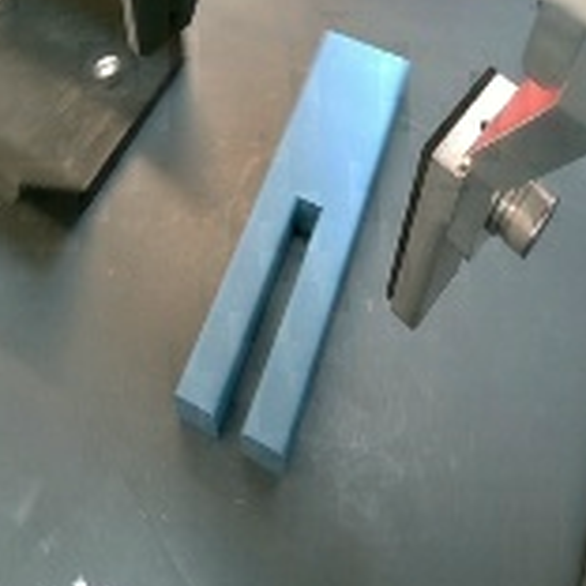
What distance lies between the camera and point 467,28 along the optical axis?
29.8 cm

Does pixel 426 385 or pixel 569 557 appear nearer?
pixel 569 557

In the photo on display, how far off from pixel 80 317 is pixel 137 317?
2.2 centimetres

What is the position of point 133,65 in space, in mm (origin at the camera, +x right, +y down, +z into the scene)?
(-75, -80, 267)

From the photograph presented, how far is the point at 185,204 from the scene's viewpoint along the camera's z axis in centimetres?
24.5

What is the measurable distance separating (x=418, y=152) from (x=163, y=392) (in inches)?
5.38

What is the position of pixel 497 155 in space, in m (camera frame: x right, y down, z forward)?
(0.035, -0.018, 0.103)

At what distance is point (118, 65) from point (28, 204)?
63mm

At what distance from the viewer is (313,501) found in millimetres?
199

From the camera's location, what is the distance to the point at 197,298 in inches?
8.95

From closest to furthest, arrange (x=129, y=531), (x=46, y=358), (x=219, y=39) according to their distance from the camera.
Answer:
(x=129, y=531)
(x=46, y=358)
(x=219, y=39)

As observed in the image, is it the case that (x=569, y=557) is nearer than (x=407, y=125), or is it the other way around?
(x=569, y=557)

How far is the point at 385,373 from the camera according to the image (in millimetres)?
219

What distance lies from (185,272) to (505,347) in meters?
0.124

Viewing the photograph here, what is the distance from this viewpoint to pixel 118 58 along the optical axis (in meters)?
0.263

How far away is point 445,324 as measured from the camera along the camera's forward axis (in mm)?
228

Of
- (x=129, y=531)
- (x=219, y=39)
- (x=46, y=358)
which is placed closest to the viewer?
(x=129, y=531)

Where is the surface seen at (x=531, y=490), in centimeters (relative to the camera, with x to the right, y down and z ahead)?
(7.9, 4.9, 20.4)

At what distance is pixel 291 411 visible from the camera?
0.194 metres

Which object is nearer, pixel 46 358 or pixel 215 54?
pixel 46 358

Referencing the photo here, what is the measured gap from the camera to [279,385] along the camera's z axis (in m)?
0.198

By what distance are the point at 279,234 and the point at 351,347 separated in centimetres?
4.1

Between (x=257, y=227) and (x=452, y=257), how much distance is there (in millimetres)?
109
